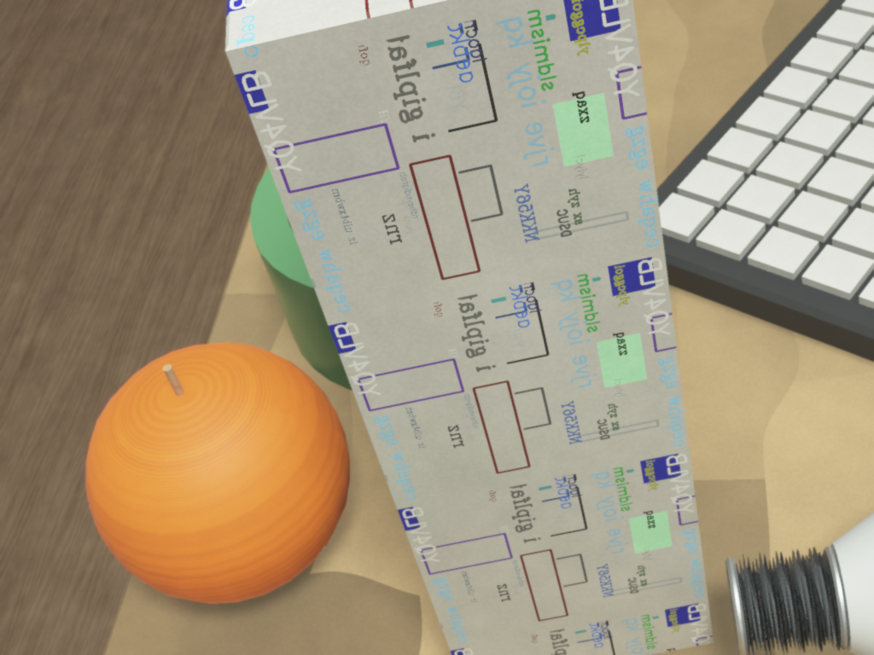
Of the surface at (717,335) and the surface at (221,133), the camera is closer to the surface at (717,335).
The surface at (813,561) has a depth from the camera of 13 in.
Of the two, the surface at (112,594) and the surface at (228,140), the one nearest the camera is the surface at (112,594).
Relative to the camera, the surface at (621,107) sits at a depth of 10 in.
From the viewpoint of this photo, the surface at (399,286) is 11 in away.
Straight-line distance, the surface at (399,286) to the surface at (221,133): 73 in.
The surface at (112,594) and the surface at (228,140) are 31 in apart.
